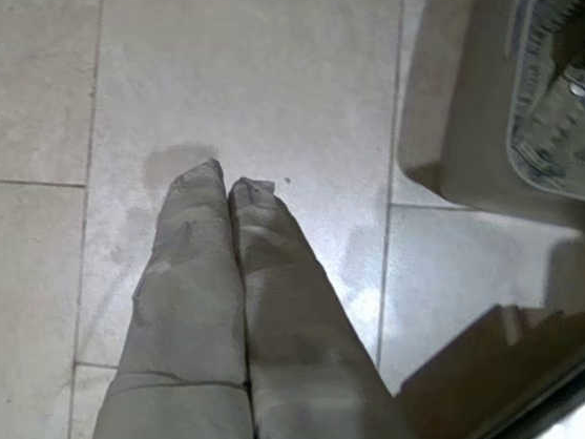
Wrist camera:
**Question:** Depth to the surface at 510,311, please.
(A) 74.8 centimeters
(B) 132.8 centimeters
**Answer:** (A) 74.8 centimeters

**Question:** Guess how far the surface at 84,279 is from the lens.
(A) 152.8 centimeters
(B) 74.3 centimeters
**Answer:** (B) 74.3 centimeters

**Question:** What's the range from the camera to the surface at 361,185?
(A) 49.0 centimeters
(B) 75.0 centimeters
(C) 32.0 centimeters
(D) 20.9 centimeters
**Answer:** (B) 75.0 centimeters

